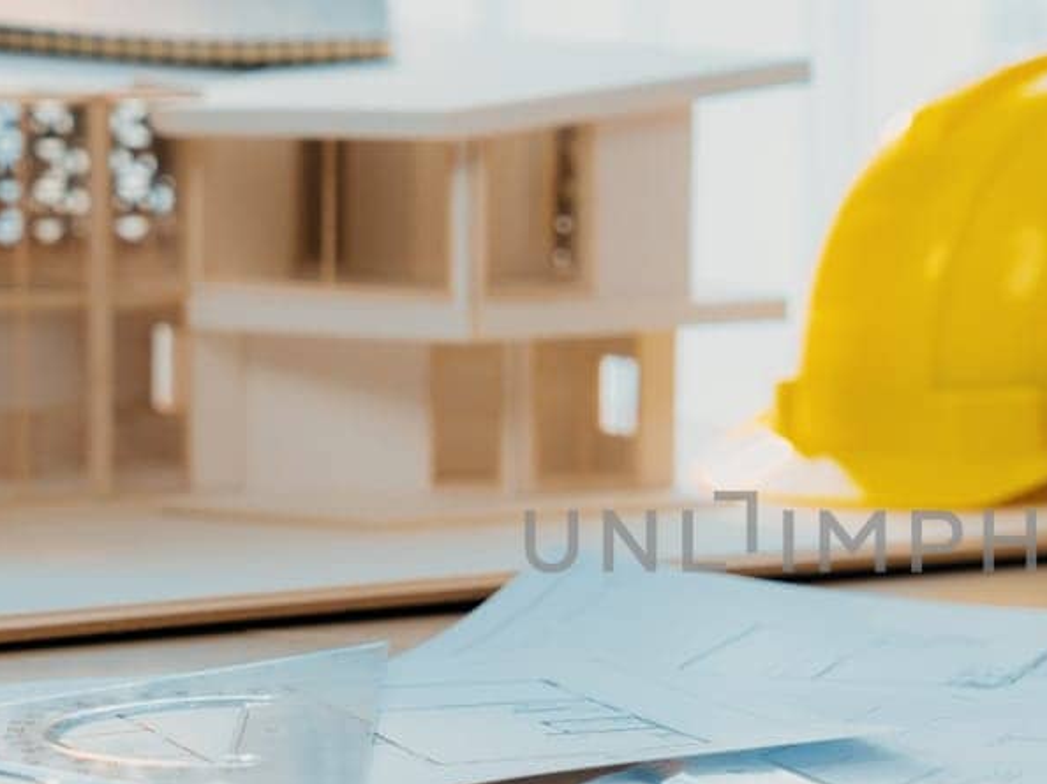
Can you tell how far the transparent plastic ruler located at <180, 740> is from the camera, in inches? It's 51.0 inches away.
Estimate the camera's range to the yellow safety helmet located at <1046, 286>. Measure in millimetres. 1779 millimetres or so.
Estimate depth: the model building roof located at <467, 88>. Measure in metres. The model building roof located at <467, 88> sits about 1.755 metres away.
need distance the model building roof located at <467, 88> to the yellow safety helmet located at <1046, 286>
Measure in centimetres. roughly 26.0 centimetres
